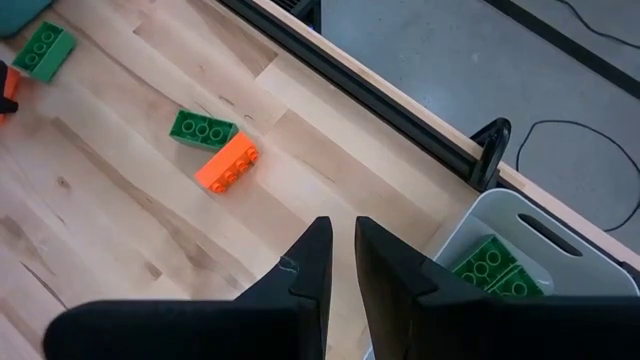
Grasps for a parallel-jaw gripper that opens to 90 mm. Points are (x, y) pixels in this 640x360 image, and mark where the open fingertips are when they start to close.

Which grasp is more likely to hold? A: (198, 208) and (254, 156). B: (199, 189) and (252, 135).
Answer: B

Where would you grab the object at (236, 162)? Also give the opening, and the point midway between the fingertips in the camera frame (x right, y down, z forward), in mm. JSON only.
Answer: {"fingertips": [[198, 189], [265, 146]], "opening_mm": 83, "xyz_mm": [-92, -10, 345]}

